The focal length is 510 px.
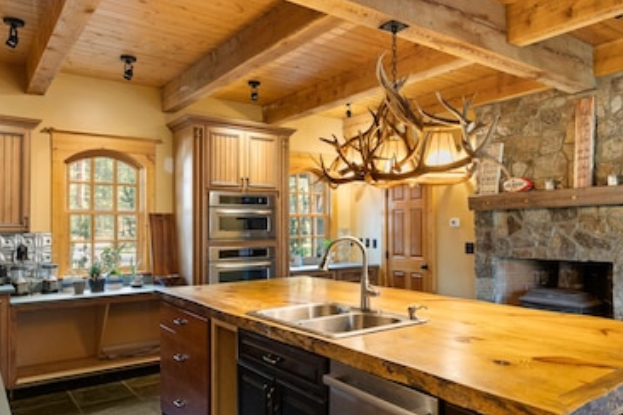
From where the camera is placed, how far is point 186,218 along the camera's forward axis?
5.18m

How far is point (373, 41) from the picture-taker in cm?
381

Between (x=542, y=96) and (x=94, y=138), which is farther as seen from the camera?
(x=94, y=138)

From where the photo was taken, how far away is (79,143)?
16.4ft

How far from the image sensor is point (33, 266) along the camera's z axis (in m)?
4.83

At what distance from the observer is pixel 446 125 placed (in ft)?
8.94

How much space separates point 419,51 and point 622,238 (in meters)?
2.11

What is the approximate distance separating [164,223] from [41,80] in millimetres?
1640

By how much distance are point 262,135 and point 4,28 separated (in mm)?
2275

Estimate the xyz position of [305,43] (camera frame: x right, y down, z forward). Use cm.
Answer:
(-2, -104, 330)

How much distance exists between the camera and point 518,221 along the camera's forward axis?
4385 mm

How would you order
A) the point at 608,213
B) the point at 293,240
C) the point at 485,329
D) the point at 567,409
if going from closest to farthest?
the point at 567,409
the point at 485,329
the point at 608,213
the point at 293,240

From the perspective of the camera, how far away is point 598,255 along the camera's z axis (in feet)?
12.3

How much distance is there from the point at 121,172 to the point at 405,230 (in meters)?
3.14

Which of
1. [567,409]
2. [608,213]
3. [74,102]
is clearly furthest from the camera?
[74,102]

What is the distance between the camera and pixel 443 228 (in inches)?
224

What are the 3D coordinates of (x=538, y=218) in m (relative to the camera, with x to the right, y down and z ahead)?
(1.98, 0.10, 4.21)

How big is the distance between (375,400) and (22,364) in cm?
402

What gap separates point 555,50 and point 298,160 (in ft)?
11.2

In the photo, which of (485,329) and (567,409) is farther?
(485,329)

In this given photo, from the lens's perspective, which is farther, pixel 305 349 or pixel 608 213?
pixel 608 213

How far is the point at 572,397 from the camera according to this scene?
1.22 meters

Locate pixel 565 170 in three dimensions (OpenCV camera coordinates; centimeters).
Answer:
(217, -31, 408)
